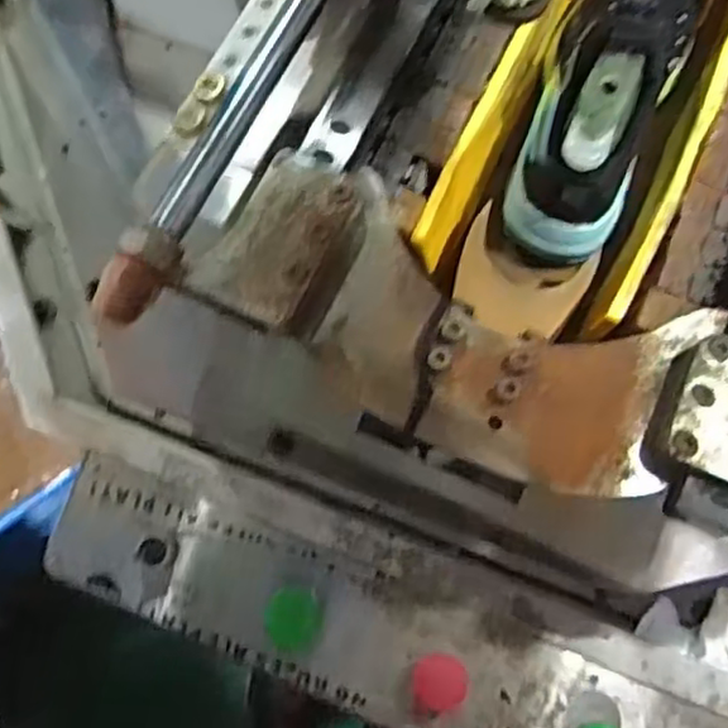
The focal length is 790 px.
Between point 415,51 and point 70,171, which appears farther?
point 70,171

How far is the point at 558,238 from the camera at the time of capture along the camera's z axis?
0.593m

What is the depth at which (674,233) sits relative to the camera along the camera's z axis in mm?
541

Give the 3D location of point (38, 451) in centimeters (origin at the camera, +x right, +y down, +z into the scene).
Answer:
(-41.9, 11.2, 102.5)

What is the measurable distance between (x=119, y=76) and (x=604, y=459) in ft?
2.334

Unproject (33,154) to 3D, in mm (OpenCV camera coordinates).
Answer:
(-360, -228, 850)

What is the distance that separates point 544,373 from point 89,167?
58.7 cm

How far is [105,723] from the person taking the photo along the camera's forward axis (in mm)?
1423

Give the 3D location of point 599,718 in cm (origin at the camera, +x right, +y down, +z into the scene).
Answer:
(17.4, 26.1, 60.2)

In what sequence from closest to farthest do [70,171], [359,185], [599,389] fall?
[599,389], [359,185], [70,171]

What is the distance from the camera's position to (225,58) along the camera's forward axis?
587mm

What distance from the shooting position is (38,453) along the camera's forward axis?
1.025 metres

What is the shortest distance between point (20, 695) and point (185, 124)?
1191 millimetres

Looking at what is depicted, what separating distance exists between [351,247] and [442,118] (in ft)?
0.475

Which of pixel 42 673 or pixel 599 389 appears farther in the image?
pixel 42 673

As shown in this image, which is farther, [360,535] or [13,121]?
[13,121]

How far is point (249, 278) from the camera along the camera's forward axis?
18.99 inches

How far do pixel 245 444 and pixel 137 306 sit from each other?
0.994 ft

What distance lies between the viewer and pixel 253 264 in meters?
0.485

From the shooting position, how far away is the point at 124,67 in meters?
0.898

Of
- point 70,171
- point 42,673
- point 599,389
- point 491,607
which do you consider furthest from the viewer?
point 42,673

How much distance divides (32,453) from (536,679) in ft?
2.309

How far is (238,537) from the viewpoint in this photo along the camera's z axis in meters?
0.644
